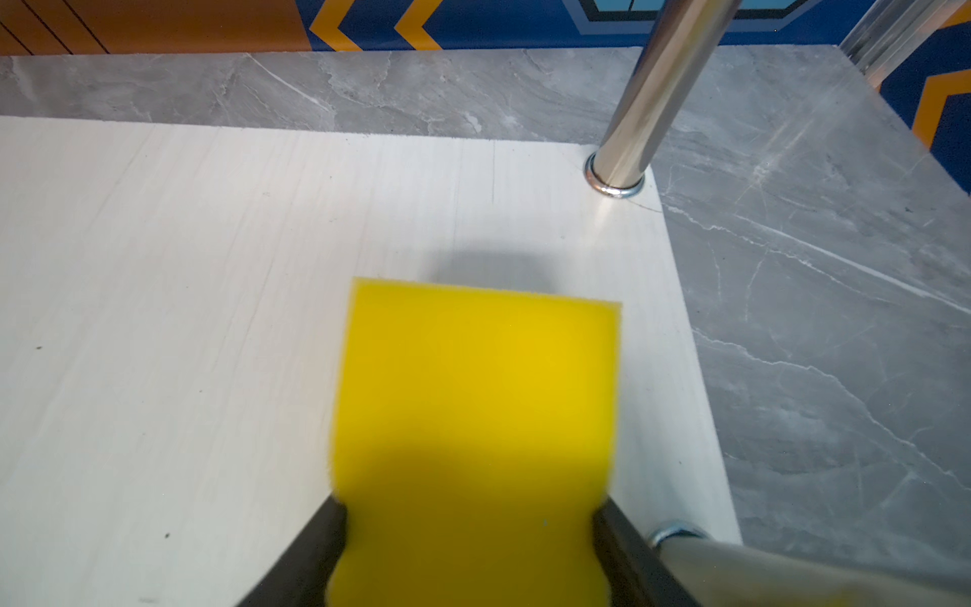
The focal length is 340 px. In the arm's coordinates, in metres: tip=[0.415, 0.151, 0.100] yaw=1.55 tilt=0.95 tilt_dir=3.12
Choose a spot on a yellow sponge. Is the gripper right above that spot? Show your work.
Yellow sponge: at (475, 420)
Spot straight below the gripper: (470, 487)
Error right in the image ≈ 0.002 m
Error up in the image ≈ 0.013 m
Image right, in the arm's axes = (cos(yaw), sin(yaw)) = (cos(1.55), sin(1.55)) = (0.021, 1.000)
Image up, in the arm's axes = (-sin(yaw), cos(yaw)) = (-1.000, 0.021)
Move = error right × image right + error up × image up = 0.002 × (0.021, 1.000) + 0.013 × (-1.000, 0.021) = (-0.013, 0.002) m
Goal = tip + move = (0.415, 0.151) + (-0.013, 0.002) = (0.402, 0.153) m
Length of the move = √((-0.013)² + 0.002²) = 0.013 m
Lined up (within 0.02 m)? 0.013 < 0.02, so yes
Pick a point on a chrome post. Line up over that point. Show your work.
Chrome post: at (649, 104)
Spot straight below the gripper: (470, 487)
Error right in the image ≈ 0.072 m
Error up in the image ≈ 0.125 m
Image right, in the arm's axes = (cos(yaw), sin(yaw)) = (cos(1.55), sin(1.55)) = (0.021, 1.000)
Image up, in the arm's axes = (-sin(yaw), cos(yaw)) = (-1.000, 0.021)
Move = error right × image right + error up × image up = 0.072 × (0.021, 1.000) + 0.125 × (-1.000, 0.021) = (-0.123, 0.075) m
Goal = tip + move = (0.415, 0.151) + (-0.123, 0.075) = (0.292, 0.226) m
Length of the move = √((-0.123)² + 0.075²) = 0.144 m
Lined up before the move (within 0.02 m)? 0.144 ≥ 0.02, so no
